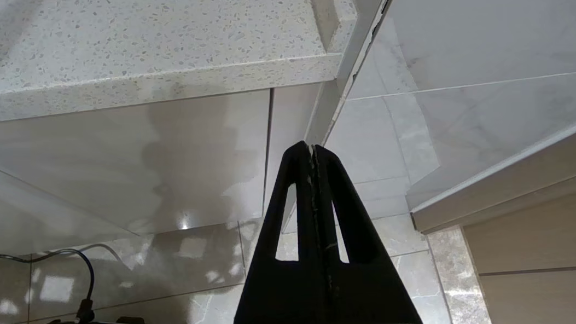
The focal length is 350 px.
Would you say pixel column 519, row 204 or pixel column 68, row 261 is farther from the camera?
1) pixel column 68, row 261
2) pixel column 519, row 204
1
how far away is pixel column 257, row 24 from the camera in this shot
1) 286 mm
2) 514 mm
1
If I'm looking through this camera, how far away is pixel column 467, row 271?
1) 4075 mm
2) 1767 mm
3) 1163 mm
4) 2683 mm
3
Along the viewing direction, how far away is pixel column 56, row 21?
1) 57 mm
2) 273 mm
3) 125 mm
2
